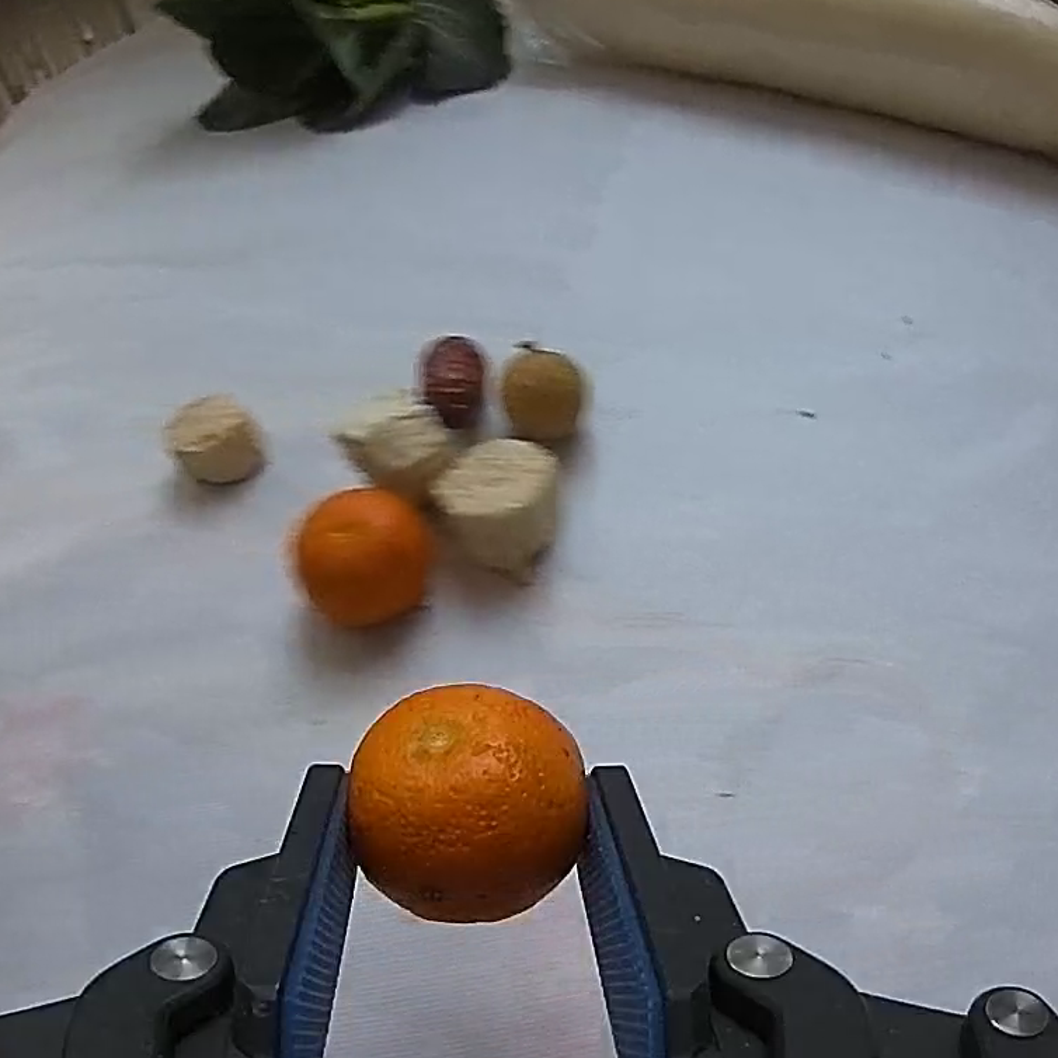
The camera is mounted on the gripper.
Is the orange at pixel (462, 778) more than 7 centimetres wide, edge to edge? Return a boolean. false
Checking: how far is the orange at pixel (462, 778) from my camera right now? 10.6 centimetres
